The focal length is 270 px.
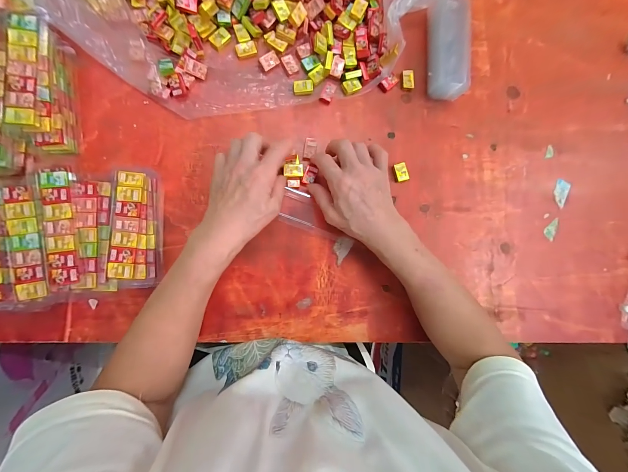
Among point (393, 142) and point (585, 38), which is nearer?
point (393, 142)

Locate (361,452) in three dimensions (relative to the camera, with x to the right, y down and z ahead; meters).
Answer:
(0.038, 0.173, 0.217)

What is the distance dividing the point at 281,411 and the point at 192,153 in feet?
1.03

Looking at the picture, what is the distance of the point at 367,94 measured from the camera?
0.39 meters

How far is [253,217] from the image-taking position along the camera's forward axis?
282 millimetres

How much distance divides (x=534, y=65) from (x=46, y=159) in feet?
2.30

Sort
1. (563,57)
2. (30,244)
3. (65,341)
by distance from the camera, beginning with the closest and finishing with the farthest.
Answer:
1. (30,244)
2. (65,341)
3. (563,57)

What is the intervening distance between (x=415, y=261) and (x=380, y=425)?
0.17m

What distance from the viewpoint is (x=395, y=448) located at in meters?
0.22

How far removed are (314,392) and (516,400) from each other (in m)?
0.19

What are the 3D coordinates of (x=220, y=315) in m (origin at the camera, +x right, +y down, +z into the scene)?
(-0.119, 0.102, 0.346)

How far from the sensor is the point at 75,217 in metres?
0.29

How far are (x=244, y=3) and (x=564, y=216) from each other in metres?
0.56

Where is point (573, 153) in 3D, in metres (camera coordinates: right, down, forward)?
(0.417, -0.132, 0.434)

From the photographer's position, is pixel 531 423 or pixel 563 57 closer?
pixel 531 423

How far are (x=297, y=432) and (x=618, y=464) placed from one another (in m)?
0.81

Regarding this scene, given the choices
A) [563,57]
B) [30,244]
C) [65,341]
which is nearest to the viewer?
[30,244]

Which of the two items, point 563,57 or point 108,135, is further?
point 563,57

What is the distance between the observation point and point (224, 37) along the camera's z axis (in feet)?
1.17

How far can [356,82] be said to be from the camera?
14.90 inches

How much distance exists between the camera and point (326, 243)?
37.2 centimetres

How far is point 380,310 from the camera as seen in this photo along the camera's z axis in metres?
0.38

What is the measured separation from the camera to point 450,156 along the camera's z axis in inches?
15.91
